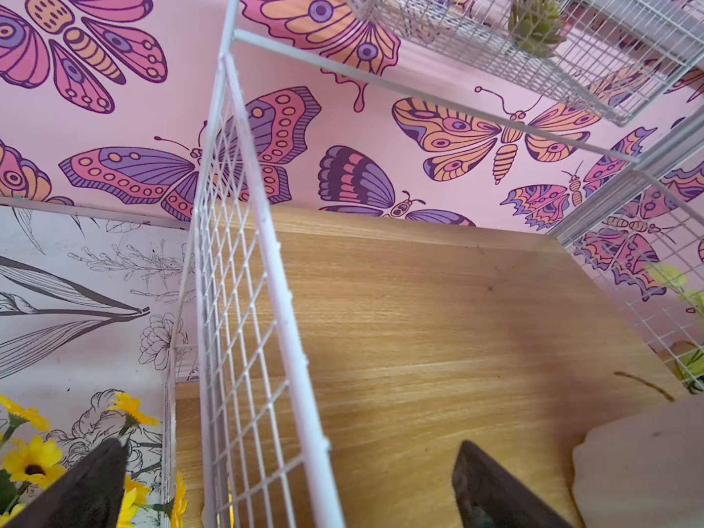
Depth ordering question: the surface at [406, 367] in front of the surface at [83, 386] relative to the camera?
Yes.
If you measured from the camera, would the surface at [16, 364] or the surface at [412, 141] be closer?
The surface at [16, 364].
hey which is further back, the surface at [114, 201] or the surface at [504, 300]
The surface at [114, 201].
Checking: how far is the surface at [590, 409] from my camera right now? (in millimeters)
197 millimeters.
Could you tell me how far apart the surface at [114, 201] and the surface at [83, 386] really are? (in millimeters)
250 millimeters.
